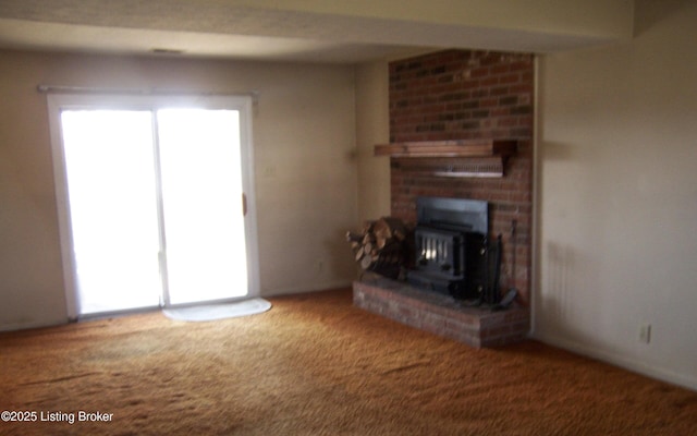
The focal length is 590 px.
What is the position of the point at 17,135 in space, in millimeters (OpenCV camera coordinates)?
(-2646, -658, 4684)

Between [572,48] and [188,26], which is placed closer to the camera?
[188,26]

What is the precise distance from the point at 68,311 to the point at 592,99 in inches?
173

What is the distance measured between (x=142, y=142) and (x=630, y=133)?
153 inches

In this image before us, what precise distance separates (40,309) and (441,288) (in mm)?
3308

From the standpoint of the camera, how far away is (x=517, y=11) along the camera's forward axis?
301cm

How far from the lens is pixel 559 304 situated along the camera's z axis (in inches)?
159

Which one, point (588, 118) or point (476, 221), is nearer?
point (588, 118)

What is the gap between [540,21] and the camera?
3.10 m

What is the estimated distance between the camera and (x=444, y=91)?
4.79 m

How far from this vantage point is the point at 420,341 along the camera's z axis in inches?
166

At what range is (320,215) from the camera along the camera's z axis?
592 cm

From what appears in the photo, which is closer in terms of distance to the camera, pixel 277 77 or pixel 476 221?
pixel 476 221

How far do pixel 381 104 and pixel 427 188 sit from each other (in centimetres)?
105

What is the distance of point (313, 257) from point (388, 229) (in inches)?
47.8

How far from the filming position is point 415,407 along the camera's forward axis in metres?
3.16

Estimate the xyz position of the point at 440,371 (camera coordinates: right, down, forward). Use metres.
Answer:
(0.57, 0.96, 3.65)

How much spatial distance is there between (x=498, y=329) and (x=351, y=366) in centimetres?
109

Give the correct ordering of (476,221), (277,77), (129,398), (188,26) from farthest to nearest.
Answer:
(277,77) > (476,221) > (129,398) > (188,26)

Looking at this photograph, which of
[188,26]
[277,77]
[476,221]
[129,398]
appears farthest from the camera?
[277,77]

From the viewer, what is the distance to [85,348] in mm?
4250

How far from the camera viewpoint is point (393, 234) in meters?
4.97

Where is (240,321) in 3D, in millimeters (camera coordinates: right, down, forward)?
(-905, 860, 4887)
